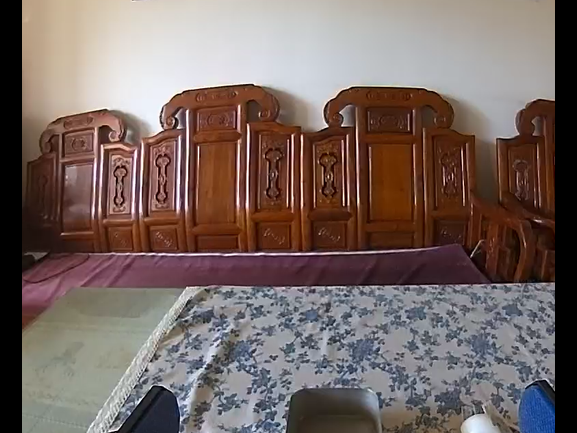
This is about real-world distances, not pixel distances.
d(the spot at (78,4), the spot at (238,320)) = 6.0 feet.
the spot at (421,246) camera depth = 5.4 feet.
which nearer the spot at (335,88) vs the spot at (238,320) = The spot at (238,320).
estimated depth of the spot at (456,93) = 5.4 feet.
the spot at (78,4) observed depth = 5.7 feet.
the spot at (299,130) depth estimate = 5.6 feet.
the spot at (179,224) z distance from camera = 5.8 feet.
